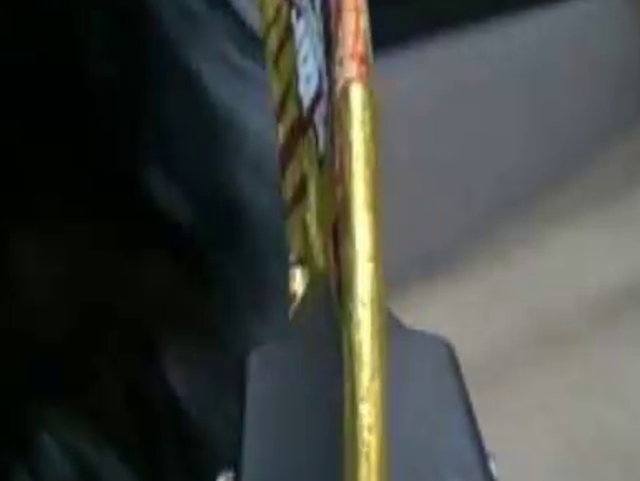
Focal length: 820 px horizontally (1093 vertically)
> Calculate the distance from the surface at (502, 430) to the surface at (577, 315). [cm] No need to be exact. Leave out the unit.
17
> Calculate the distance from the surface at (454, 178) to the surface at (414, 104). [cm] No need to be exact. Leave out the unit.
10
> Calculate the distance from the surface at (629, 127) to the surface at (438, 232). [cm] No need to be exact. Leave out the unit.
39
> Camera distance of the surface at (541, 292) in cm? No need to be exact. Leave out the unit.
85
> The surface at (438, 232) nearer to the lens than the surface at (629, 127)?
Yes
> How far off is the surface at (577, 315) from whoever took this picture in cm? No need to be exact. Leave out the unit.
81
